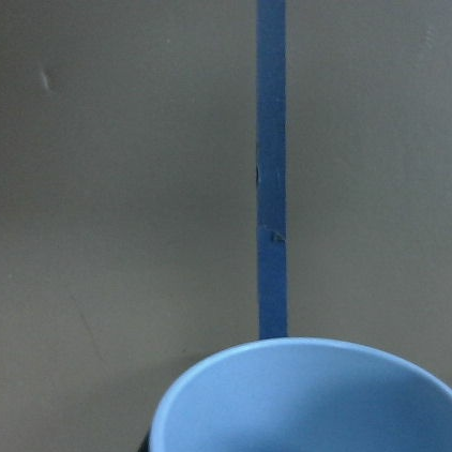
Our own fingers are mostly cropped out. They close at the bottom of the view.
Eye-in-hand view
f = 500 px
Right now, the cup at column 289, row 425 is 1.1 in from the gripper tips.
